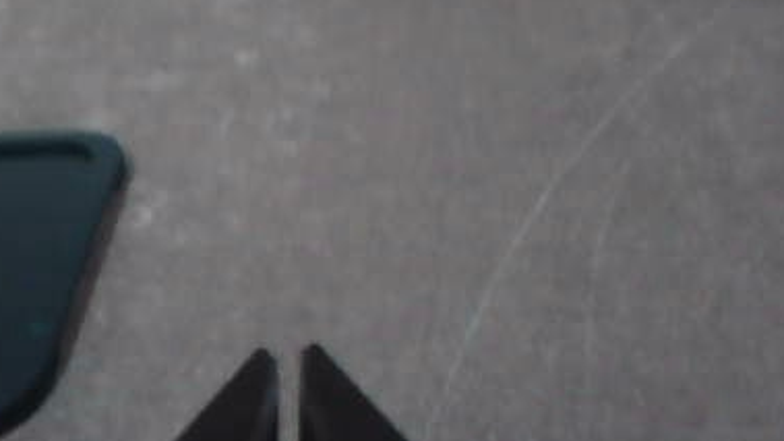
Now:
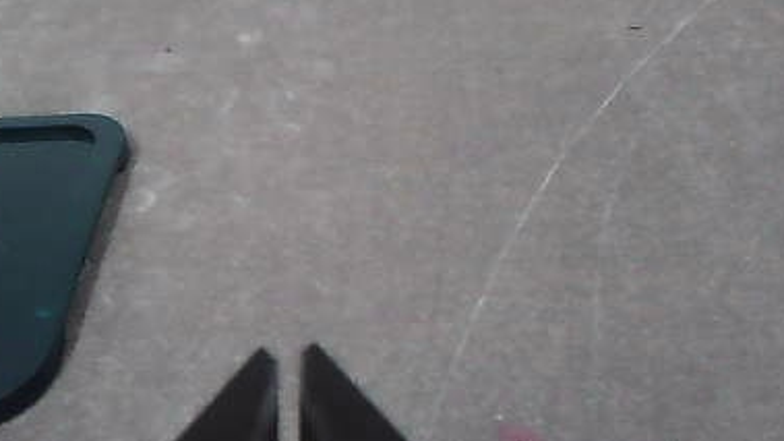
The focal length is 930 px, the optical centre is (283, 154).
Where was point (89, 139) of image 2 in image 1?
[86, 156]
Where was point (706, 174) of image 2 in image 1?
[698, 200]
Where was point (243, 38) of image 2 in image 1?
[241, 57]
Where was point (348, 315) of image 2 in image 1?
[342, 335]
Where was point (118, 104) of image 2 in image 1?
[116, 122]
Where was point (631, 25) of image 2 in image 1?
[625, 51]
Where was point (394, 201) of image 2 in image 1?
[388, 222]
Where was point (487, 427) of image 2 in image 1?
out of view
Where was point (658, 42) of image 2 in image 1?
[652, 68]
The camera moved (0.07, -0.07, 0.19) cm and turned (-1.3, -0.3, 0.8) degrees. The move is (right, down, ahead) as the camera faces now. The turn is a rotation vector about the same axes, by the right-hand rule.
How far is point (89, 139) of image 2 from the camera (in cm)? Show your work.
In image 1: (86, 156)
Lens distortion: small
Corrected for the turn = (86, 156) rotated by (1.3, 0.3, -0.8) degrees = (91, 138)
Parallax in x = 91 - 89 = 2 px, too small to triangulate
Estimated depth ~ 38.9 cm
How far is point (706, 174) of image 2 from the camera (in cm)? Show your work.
In image 1: (698, 200)
Lens distortion: small
Corrected for the turn = (698, 200) rotated by (1.3, 0.3, -0.8) degrees = (704, 173)
Parallax in x = 704 - 706 = -2 px, too small to triangulate
Estimated depth ~ 34.2 cm
